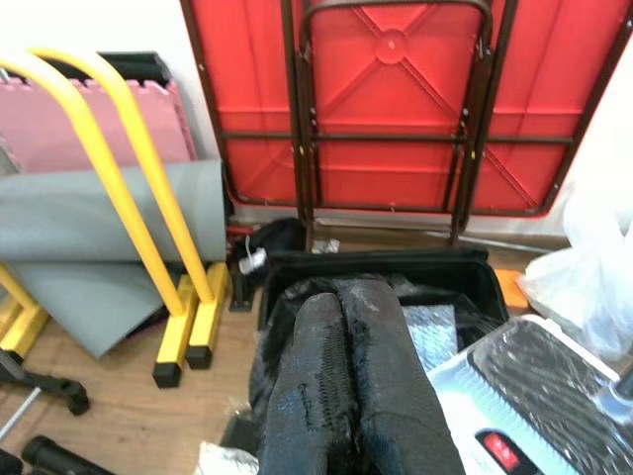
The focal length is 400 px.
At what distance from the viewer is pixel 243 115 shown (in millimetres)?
993

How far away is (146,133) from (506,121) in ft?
2.543

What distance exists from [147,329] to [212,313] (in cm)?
20.6

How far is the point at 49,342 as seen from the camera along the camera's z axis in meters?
1.122

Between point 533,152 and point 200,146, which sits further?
point 200,146

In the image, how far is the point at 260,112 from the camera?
981 millimetres

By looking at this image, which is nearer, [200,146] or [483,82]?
[483,82]

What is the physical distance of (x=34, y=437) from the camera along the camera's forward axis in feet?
2.891

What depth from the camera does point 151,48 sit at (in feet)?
3.228

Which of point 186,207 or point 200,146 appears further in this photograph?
point 200,146

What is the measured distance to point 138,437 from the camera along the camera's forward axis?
3.020ft

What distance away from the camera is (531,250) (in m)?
1.209

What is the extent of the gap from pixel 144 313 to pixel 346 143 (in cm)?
68.5

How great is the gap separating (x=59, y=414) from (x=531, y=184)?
1.297 meters

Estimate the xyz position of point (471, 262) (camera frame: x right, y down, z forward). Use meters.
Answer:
(0.309, 0.057, 0.838)

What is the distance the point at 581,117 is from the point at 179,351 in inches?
43.13

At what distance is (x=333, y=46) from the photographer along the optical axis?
0.848 m

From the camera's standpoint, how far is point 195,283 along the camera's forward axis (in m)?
1.055

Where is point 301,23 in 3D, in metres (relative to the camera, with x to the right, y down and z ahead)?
(-0.043, -0.415, 0.785)

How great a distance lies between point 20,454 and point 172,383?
0.350 metres

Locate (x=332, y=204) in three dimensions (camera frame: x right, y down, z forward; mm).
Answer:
(28, -87, 1129)

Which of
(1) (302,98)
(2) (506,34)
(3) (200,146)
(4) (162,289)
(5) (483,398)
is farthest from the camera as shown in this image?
(3) (200,146)

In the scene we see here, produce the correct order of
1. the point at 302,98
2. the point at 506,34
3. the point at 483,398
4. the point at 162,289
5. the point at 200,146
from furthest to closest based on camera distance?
the point at 200,146 > the point at 162,289 > the point at 302,98 > the point at 506,34 > the point at 483,398
